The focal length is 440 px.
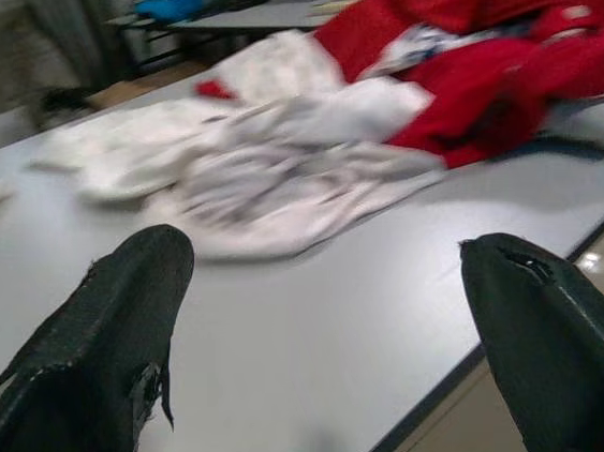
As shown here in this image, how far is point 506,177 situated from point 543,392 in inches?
11.27

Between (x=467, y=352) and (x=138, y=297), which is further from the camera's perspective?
(x=467, y=352)

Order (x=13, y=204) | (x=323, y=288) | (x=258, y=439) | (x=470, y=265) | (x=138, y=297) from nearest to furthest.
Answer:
(x=138, y=297)
(x=470, y=265)
(x=258, y=439)
(x=323, y=288)
(x=13, y=204)

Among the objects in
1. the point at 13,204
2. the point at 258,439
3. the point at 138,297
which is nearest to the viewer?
the point at 138,297

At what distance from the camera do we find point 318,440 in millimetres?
189

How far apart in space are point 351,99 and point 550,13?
173 mm

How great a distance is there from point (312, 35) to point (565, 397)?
23.75 inches

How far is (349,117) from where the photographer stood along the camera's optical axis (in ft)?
1.156

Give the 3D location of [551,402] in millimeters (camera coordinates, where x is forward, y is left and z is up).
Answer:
(71, -40, -28)

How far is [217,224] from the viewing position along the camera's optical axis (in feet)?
1.021

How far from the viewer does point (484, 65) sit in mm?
344

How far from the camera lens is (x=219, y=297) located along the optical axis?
0.892 ft

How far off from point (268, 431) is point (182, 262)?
0.131 metres

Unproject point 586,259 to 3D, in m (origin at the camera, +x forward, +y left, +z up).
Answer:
(0.252, -0.162, -0.019)

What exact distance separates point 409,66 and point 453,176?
0.166 m

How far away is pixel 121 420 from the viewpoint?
6.8 cm

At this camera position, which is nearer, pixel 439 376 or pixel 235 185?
pixel 439 376

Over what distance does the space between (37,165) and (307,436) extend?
495 millimetres

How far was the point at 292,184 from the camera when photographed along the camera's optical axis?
34.8 centimetres

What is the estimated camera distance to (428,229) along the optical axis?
0.292 m

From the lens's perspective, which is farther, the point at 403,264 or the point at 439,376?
the point at 403,264

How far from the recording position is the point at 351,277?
266 mm

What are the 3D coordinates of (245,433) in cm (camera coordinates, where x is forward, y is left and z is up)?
(19.6, 2.6, -9.4)
